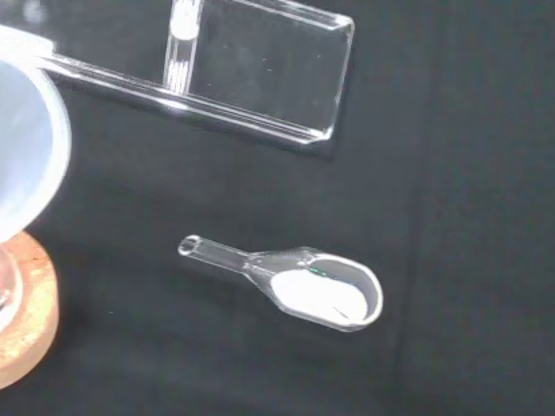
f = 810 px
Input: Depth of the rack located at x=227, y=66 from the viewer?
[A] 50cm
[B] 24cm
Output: [A]
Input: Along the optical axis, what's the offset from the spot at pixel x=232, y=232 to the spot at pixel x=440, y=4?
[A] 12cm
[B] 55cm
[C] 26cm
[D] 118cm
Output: [A]
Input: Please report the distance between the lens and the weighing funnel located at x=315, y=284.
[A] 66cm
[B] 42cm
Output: [B]
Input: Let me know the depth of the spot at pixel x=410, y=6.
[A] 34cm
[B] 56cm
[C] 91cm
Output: [B]
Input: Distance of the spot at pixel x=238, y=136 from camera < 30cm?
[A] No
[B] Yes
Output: [A]
